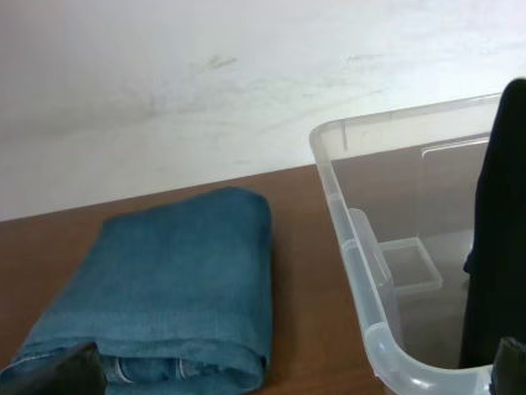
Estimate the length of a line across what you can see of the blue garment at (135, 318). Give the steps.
Physical size ≈ 19.1 cm
Endpoints: (22, 348), (269, 283)
Size in the image = √((269 - 22)² + (348 - 283)²) = 255 px
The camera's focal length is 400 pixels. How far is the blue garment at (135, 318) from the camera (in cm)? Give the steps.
Depth = focal length · physical size / size in the image = 400 · 19.1 / 255 = 30.0 cm
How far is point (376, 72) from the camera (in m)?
0.571
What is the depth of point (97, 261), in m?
0.373
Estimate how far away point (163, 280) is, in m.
0.338
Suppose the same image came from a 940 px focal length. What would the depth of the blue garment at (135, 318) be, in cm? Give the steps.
Depth = focal length · physical size / size in the image = 940 · 19.1 / 255 = 70.4 cm
